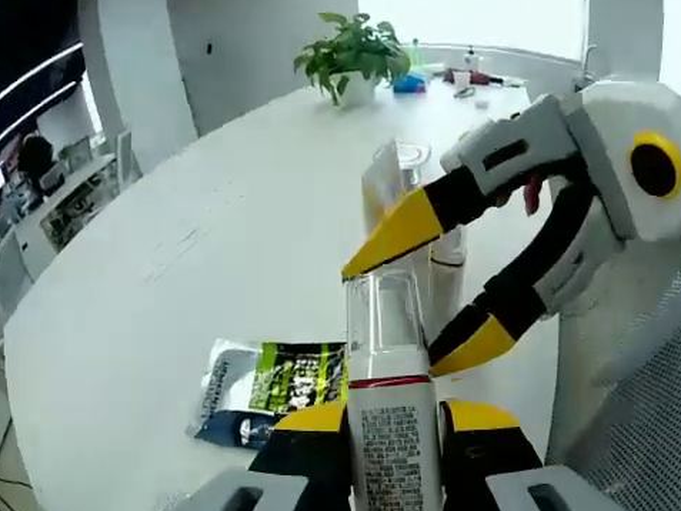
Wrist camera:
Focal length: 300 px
Input: Does the camera see the spot at (281,179) at a greater distance than the spot at (190,287)?
Output: yes
Input: Is the spot at (319,470) further away from the camera than the spot at (371,358)?
Output: no
Input: Give me the range from the camera to the spot at (257,29).
Output: about 217.7 cm
Input: Depth estimate for the spot at (180,104), please.
Output: about 234.5 cm
Input: 120 cm — is the spot at (226,70) closer than that to the camera?
Output: no
Input: Find the real distance, not the image one, between the spot at (257,29) and the spot at (371,358).
Output: about 310.0 cm
Input: how far is it the spot at (281,179) to the spot at (226,70)
Output: about 286.8 cm
